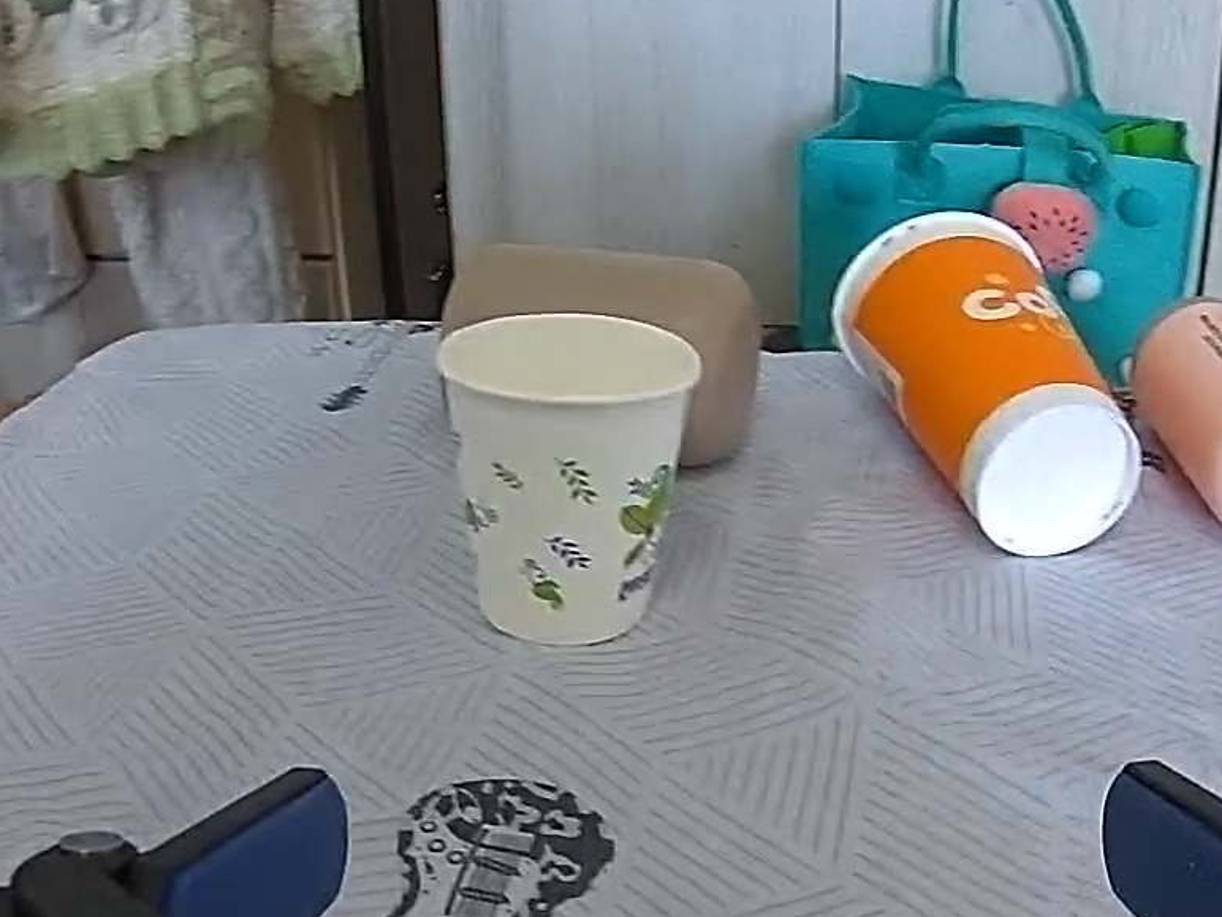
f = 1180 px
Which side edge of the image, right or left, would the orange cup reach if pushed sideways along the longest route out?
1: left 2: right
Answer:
1: left
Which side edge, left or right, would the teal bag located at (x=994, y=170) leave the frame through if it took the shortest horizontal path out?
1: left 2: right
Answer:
2: right
